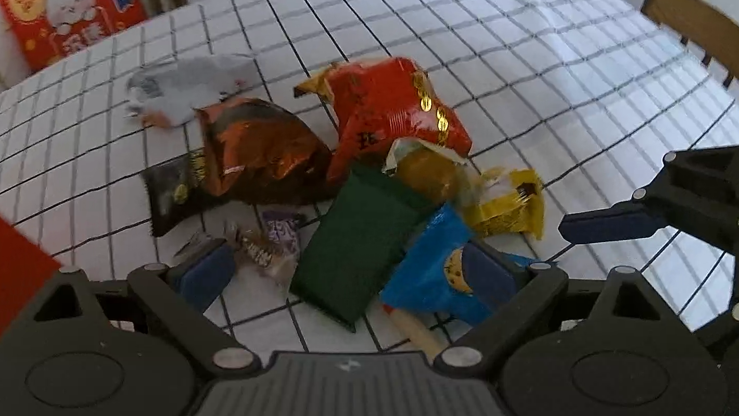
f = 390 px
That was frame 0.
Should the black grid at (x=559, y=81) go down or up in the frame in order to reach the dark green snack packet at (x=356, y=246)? down
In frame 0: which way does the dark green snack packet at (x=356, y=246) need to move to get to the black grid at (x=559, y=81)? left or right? right
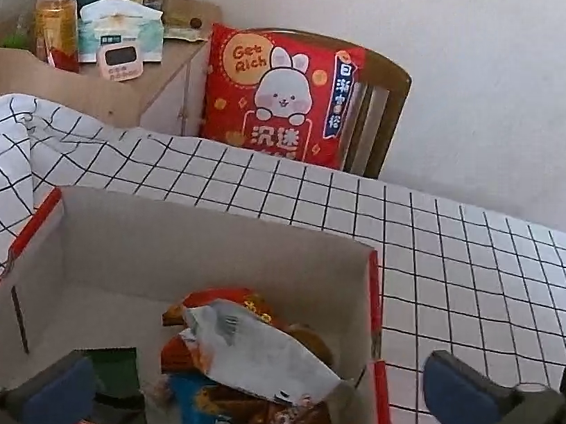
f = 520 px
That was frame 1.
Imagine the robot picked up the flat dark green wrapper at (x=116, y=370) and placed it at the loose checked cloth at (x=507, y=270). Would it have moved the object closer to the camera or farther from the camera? farther
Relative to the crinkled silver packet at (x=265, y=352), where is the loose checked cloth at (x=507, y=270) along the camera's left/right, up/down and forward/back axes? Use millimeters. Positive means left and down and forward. (-315, -33, +270)
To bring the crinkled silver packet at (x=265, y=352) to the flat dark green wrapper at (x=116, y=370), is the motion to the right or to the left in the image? left
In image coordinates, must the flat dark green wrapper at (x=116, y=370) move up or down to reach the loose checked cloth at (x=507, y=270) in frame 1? up
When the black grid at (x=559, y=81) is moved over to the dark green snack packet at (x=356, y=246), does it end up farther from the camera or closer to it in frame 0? closer
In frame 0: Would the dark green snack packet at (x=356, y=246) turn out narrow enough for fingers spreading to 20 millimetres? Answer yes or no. No.
